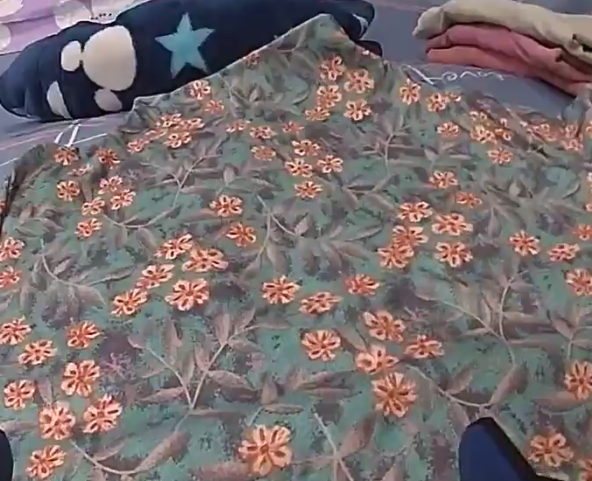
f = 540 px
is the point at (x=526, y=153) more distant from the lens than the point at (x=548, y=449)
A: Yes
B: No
A
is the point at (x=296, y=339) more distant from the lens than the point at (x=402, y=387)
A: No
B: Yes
B
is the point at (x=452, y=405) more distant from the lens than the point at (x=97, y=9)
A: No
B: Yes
A
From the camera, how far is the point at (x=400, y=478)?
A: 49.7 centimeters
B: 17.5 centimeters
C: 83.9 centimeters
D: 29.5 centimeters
B
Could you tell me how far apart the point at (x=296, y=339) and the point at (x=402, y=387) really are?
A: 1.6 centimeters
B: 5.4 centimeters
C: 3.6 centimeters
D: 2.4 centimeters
B
